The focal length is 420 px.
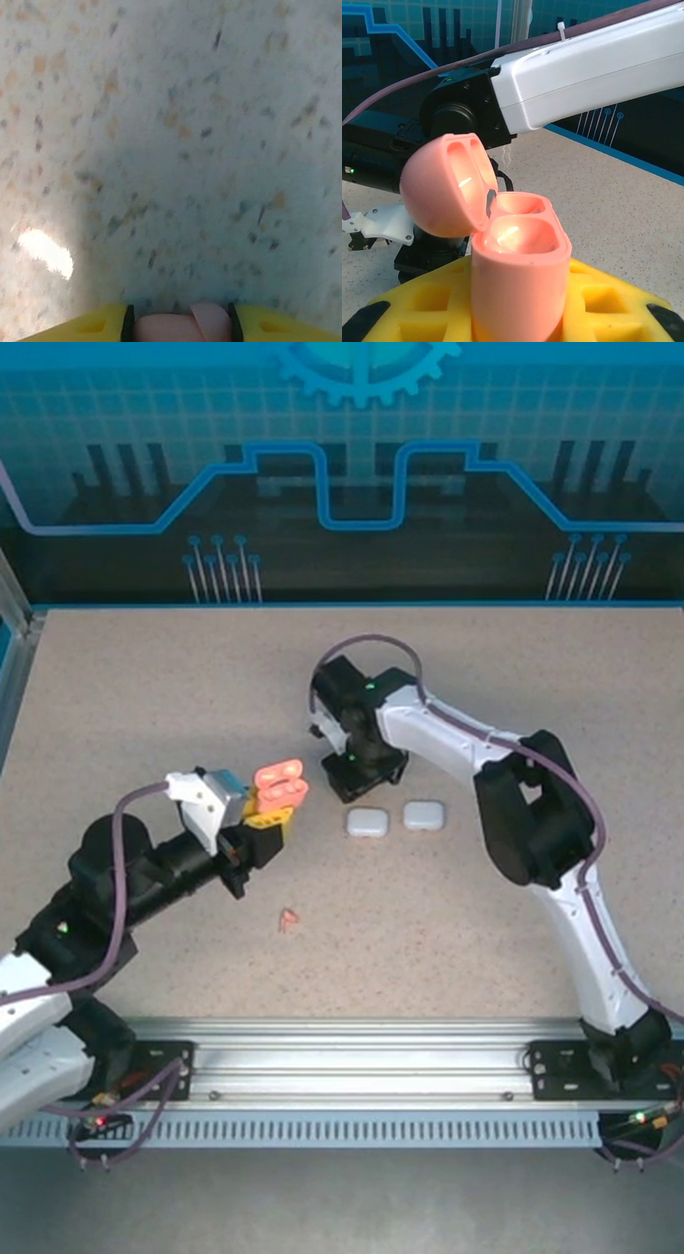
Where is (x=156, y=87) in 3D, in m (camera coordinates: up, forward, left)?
(0.016, 0.081, 0.003)

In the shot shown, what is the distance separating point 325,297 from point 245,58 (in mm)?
53

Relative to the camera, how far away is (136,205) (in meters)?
0.09

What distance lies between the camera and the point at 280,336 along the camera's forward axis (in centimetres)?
7.4

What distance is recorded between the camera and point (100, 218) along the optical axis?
8.9 centimetres

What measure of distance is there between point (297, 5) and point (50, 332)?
0.07 m

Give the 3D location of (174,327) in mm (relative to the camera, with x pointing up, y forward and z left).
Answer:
(-32, 85, -1)

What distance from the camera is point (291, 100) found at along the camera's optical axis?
7.9cm

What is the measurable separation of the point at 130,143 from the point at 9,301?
47 mm

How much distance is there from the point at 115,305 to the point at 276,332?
33mm

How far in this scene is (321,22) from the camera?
0.07m

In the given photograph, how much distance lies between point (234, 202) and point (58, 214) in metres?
0.04

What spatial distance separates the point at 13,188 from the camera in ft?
0.29

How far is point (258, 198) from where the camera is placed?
8.5 centimetres

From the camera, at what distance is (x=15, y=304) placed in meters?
0.10

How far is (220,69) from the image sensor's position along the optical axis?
7.9 centimetres

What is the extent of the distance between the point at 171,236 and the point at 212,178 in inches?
0.60

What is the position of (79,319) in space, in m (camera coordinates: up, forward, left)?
(-0.029, 0.081, 0.018)
